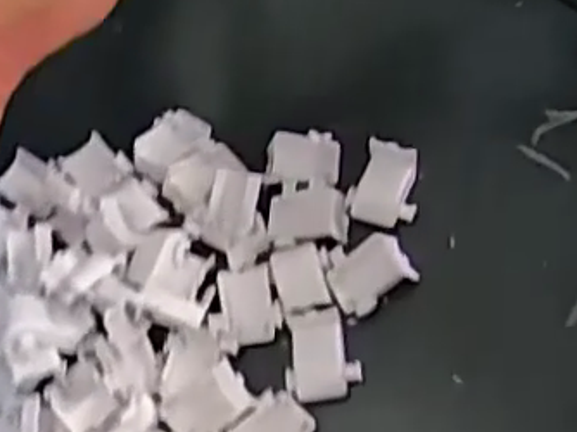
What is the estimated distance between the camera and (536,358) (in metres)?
0.388

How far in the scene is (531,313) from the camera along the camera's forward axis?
1.304 ft

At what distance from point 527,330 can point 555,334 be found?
0.011 meters

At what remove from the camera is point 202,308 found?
40.9 cm

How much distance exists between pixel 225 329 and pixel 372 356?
6.1cm

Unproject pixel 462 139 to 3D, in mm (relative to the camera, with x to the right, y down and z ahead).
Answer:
(78, -35, 448)

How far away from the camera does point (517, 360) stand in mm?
389

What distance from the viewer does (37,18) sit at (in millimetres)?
392

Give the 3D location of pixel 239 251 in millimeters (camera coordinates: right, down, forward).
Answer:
(-20, 15, 424)

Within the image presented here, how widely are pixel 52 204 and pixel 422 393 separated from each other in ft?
0.602

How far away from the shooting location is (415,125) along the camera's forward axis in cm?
45.8

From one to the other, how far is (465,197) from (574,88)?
0.077 meters

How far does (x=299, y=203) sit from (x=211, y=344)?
0.070 m

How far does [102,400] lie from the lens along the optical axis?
1.318ft

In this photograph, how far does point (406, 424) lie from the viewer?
0.387m

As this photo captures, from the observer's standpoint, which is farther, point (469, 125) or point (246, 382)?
point (469, 125)

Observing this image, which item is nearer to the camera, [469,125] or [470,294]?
[470,294]

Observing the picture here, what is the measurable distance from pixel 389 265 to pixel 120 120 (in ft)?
0.548

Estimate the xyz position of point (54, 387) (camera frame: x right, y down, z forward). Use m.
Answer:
(-0.092, 0.068, 0.413)

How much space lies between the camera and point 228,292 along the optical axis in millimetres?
418
